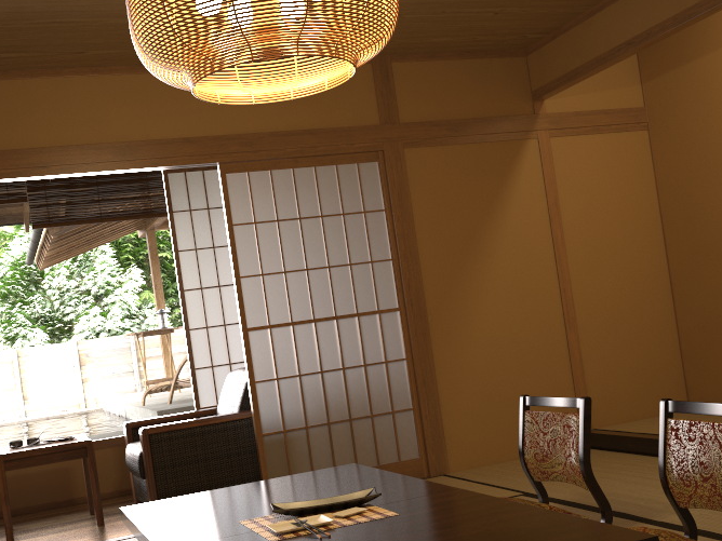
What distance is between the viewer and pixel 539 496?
4043 millimetres

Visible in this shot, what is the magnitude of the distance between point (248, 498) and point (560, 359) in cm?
298

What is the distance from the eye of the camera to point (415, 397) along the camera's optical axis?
5601 mm

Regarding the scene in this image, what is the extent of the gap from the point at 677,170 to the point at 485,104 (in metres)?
1.30

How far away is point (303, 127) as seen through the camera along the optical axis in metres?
5.51

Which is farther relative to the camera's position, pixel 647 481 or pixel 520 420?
pixel 647 481

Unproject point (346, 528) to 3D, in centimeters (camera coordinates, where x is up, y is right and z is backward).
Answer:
(-74, -4, -273)

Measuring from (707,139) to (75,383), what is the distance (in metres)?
8.96

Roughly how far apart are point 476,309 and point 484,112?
121cm

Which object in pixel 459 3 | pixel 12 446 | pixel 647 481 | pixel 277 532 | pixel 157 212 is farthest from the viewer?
pixel 157 212

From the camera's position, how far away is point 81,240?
10181 mm

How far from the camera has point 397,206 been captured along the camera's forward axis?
5.66 meters

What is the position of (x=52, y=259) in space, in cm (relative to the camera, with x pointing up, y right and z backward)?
(12, -354, -1088)

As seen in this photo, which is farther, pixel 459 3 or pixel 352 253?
pixel 352 253

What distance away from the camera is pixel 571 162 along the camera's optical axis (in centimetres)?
613

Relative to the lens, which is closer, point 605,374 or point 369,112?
point 369,112

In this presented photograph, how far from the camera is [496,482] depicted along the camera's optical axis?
16.8 ft

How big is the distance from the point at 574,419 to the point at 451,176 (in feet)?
7.92

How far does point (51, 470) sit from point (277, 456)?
2.14 metres

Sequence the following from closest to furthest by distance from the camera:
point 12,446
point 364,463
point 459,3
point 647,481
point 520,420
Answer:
point 520,420 → point 647,481 → point 459,3 → point 12,446 → point 364,463

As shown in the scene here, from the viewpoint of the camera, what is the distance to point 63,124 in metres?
5.03

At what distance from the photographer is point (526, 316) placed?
19.4 ft

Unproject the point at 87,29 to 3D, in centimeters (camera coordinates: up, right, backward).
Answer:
(114, -130, -454)
